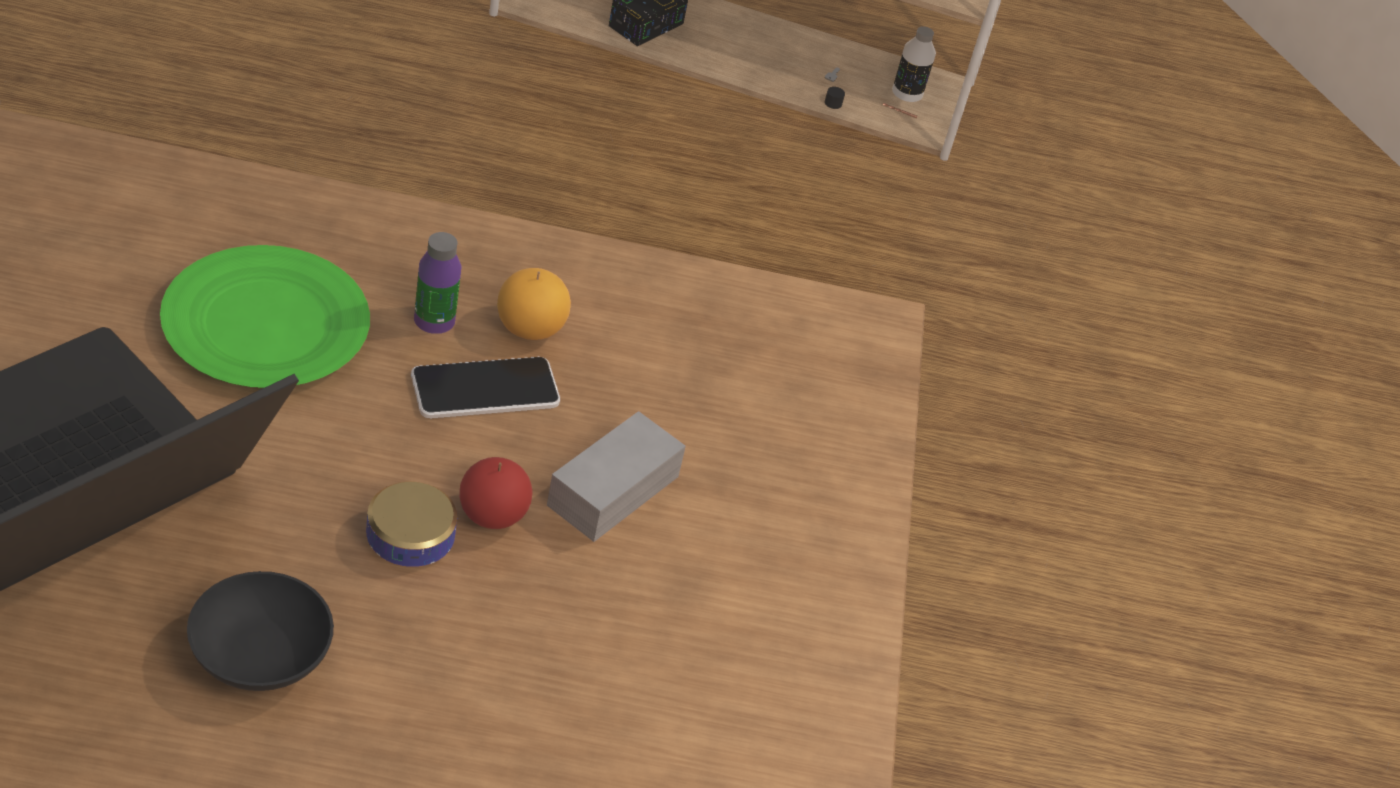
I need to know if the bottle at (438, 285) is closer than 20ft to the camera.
Yes
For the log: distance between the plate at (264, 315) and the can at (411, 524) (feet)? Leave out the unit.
1.1
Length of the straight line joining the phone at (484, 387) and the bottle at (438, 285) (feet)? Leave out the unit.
0.4
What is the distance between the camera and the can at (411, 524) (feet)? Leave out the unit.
6.4
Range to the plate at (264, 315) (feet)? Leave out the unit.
7.1
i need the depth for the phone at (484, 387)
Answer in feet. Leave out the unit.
7.0
